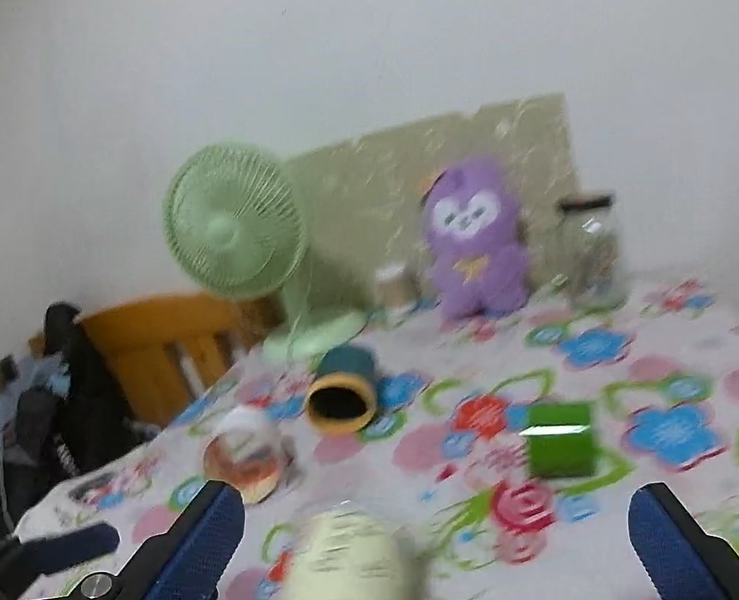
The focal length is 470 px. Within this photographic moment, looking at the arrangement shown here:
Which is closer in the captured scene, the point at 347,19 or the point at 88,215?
the point at 347,19

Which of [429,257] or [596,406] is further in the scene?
[429,257]

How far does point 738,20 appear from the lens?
432 mm

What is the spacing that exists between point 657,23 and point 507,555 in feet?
2.29

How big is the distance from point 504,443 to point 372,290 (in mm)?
473

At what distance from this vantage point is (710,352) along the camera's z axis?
1.178 feet

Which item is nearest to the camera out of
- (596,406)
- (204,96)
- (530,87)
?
(596,406)

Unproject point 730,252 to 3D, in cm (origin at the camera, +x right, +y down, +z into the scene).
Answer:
(54.2, -9.1, 55.2)

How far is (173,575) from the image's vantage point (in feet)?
0.24

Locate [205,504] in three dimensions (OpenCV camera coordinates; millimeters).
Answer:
(-39, 46, 96)

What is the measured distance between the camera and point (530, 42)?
57.2 cm

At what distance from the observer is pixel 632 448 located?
0.934 feet

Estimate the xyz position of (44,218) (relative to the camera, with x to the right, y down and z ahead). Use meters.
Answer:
(-0.886, -0.245, 1.025)

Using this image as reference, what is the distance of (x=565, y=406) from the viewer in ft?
0.94

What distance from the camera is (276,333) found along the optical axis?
2.470 feet

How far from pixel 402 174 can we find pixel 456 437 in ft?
1.50

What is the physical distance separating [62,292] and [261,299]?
27.64 inches

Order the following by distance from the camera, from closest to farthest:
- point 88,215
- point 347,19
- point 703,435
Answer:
point 703,435 < point 347,19 < point 88,215

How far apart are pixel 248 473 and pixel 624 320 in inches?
17.43

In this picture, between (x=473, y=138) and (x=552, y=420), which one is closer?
(x=552, y=420)

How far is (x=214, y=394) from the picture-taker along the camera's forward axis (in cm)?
64.3

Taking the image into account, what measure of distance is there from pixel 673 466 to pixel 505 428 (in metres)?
0.15

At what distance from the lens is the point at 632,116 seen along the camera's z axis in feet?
1.82
